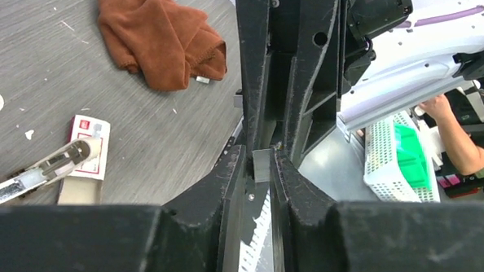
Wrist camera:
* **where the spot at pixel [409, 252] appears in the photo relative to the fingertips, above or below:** Below.
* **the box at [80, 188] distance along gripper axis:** 6.7 cm.
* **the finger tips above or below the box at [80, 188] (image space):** Above.
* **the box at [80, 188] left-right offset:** 18.3 cm left.
